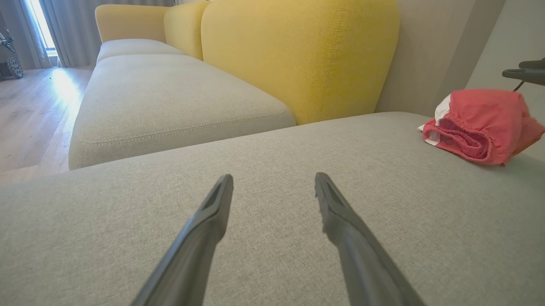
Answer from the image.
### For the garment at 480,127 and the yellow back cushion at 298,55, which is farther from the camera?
yellow back cushion

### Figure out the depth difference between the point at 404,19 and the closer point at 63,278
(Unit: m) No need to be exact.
0.49

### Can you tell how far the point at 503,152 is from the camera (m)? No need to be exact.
0.31

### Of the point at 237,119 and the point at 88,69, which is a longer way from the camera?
point at 88,69

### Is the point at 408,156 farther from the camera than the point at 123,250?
yes

